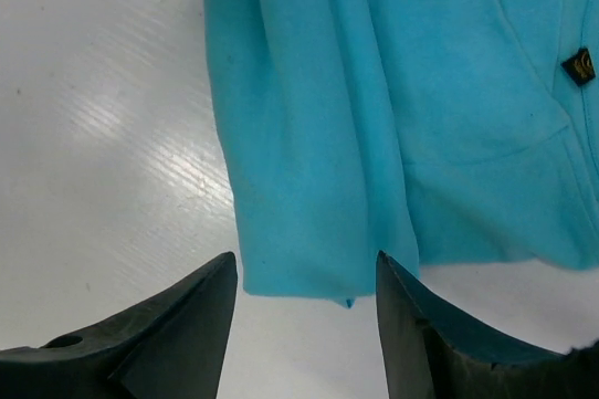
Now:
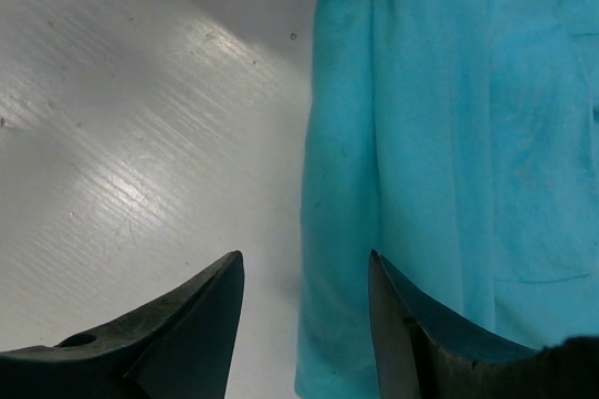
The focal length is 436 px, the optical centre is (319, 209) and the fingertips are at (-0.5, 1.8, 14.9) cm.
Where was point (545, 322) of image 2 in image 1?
[486, 204]
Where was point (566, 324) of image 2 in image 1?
[512, 204]
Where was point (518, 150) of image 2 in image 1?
[420, 31]
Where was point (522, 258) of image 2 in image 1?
[448, 140]
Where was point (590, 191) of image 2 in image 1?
[514, 60]
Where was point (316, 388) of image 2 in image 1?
[256, 280]
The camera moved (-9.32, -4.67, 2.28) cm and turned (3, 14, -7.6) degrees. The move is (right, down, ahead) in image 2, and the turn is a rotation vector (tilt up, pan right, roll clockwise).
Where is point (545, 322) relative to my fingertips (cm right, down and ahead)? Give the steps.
Match in image 1: (486, 204)
Lens distortion: small
Corrected for the turn = (486, 204) rotated by (-3, -14, 7.6) degrees = (370, 241)
Parallax in x = 370 − 545 = -175 px
Pixels from centre = 370 − 319 = 51 px
Depth = (focal length × move right − pixels from centre × move ahead) ÷ parallax = (436 × (-9.32) − 51 × 2.28) ÷ (-175) = (-4063.52 − 116.28) ÷ (-175) = -4179.8 ÷ (-175) = 23.9 cm
Right of the camera = (x − centre x) × depth ÷ focal length = (545 − 319) × 23.9 ÷ 436 = 12.4 cm
Down from the camera = (y − centre y) × depth ÷ focal length = (322 − 209) × 23.9 ÷ 436 = 6.2 cm
From the fingertips = (right, down, depth) − fingertips = (12.4, 6.2, 23.9) − (-0.5, 1.8, 14.9) = (12.9, 4.4, 9.0) cm
Would closing now pinch that exact spot? no
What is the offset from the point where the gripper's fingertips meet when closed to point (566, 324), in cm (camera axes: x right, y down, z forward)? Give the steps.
Match in image 1: (512, 204)
Lens distortion: small
Corrected for the turn = (512, 204) rotated by (-3, -14, 7.6) degrees = (393, 243)
Parallax in x = 393 − 566 = -173 px
Pixels from centre = 393 − 319 = 74 px
Depth = (focal length × move right − pixels from centre × move ahead) ÷ parallax = (436 × (-9.32) − 74 × 2.28) ÷ (-173) = (-4063.52 − 168.72) ÷ (-173) = -4232.24 ÷ (-173) = 24.5 cm
Right of the camera = (x − centre x) × depth ÷ focal length = (566 − 319) × 24.5 ÷ 436 = 13.9 cm
Down from the camera = (y − centre y) × depth ÷ focal length = (324 − 209) × 24.5 ÷ 436 = 6.5 cm
From the fingertips = (right, down, depth) − fingertips = (13.9, 6.5, 24.5) − (-0.5, 1.8, 14.9) = (14.4, 4.7, 9.6) cm
Would closing now pinch that exact spot? no
